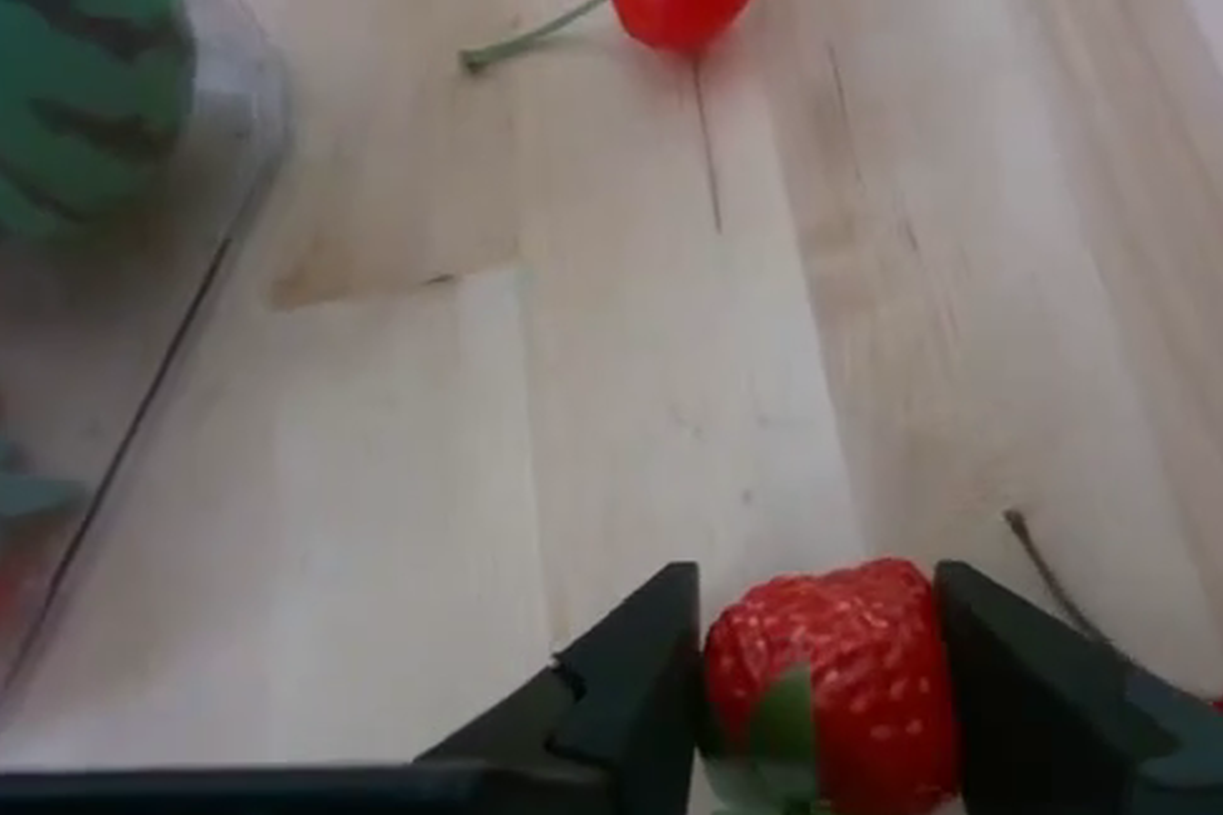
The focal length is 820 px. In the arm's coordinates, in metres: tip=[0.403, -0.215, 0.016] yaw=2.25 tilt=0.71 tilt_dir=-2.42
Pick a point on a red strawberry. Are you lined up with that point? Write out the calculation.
Red strawberry: pixel (824, 690)
Going straight down, the gripper lands at: (811, 599)
Offset right in the picture ≈ -0.001 m
Offset up in the picture ≈ -0.014 m
Picture right, in the arm's axes = (cos(yaw), sin(yaw)) = (cos(2.25), sin(2.25)) = (-0.628, 0.778)
Picture up, in the arm's axes = (-sin(yaw), cos(yaw)) = (-0.778, -0.628)
Move = offset right × picture right + offset up × picture up = -0.001 × (-0.628, 0.778) + (-0.014) × (-0.778, -0.628) = (0.012, 0.008) m
Target = tip + move = (0.403, -0.215) + (0.012, 0.008) = (0.415, -0.207) m
Length of the move = √(0.012² + 0.008²) = 0.014 m
Lined up (within 0.02 m)? 0.014 < 0.02, so yes
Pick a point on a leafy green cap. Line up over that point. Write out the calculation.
Leafy green cap: pixel (781, 750)
Going straight down, the gripper lands at: (811, 599)
Offset right in the picture ≈ -0.004 m
Offset up in the picture ≈ -0.020 m
Picture right, in the arm's axes = (cos(yaw), sin(yaw)) = (cos(2.25), sin(2.25)) = (-0.628, 0.778)
Picture up, in the arm's axes = (-sin(yaw), cos(yaw)) = (-0.778, -0.628)
Move = offset right × picture right + offset up × picture up = -0.004 × (-0.628, 0.778) + (-0.020) × (-0.778, -0.628) = (0.018, 0.009) m
Target = tip + move = (0.403, -0.215) + (0.018, 0.009) = (0.421, -0.206) m
Length of the move = √(0.018² + 0.009²) = 0.02012 m
Already lined up (within 0.02 m)? 0.02012 ≥ 0.02, so no
